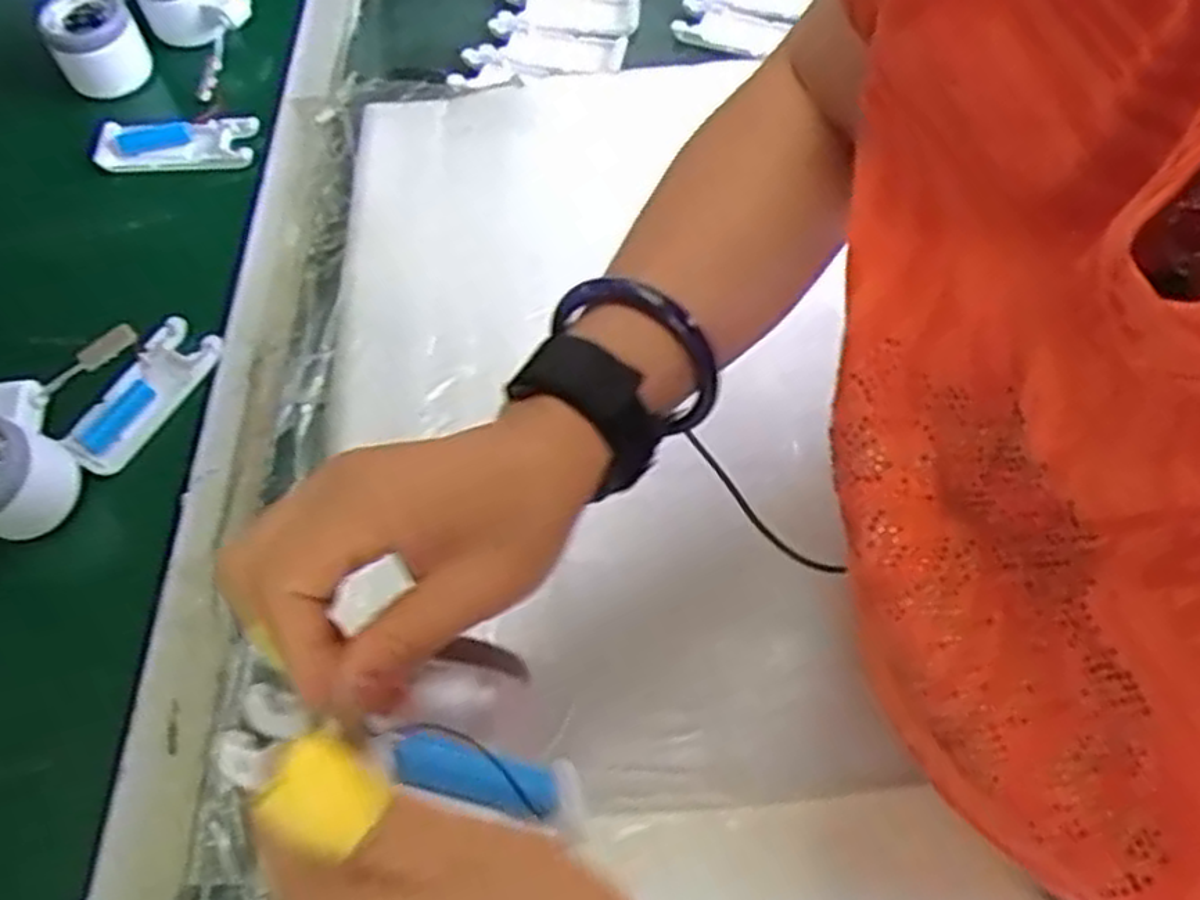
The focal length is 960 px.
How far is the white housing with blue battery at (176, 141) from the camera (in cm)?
67.6
